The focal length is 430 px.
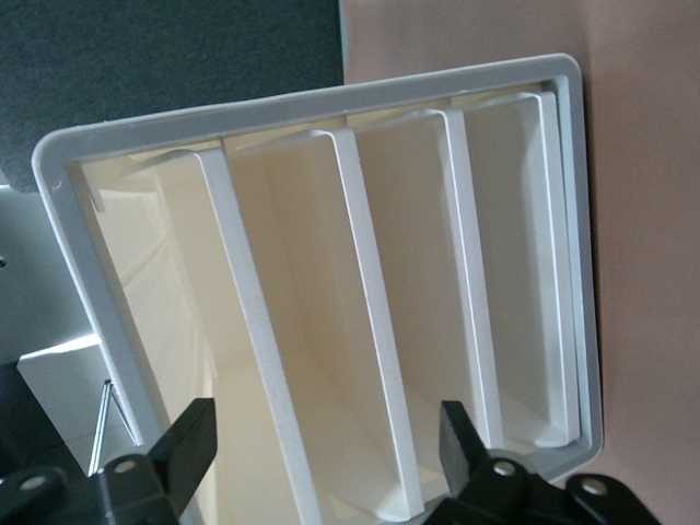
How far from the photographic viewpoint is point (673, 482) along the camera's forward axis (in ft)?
0.870

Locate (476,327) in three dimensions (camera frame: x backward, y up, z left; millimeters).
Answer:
(-269, -38, -78)

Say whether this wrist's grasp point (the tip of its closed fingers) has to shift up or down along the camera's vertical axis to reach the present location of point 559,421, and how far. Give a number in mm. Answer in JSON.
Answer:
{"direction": "down", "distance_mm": 55}

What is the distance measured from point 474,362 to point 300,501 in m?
0.136

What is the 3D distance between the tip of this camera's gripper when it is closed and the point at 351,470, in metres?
0.171

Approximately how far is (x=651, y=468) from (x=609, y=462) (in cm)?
3.7

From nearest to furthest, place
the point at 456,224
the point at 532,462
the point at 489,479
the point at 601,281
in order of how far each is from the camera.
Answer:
the point at 489,479, the point at 456,224, the point at 601,281, the point at 532,462

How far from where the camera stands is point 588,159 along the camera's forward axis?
0.881 feet

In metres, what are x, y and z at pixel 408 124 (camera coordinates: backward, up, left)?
(-0.247, 0.084, -0.032)

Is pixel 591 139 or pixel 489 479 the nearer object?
pixel 489 479

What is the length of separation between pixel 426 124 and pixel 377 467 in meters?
0.238

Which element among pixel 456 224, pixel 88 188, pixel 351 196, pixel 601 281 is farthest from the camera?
pixel 601 281

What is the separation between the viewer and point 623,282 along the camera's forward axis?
265 mm

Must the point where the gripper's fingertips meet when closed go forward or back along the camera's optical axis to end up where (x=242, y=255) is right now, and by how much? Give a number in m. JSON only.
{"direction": "forward", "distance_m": 0.043}

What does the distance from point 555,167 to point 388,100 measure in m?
0.122

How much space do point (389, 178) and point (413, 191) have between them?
2.0 cm

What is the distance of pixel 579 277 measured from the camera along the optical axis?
280 mm

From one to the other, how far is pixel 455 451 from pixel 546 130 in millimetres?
211

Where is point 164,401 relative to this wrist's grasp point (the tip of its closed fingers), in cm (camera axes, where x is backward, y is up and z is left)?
(-5.4, -0.8, 8.8)

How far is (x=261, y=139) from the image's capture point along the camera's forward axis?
0.237 meters

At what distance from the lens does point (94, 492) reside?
0.103 m

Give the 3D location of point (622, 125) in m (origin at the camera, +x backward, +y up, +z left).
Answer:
(-0.241, 0.082, -0.155)

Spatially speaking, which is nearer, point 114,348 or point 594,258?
point 114,348

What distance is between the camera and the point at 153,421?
8.16 inches

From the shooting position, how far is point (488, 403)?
28.1 cm

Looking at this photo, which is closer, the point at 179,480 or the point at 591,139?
the point at 179,480

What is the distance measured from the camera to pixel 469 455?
117 mm
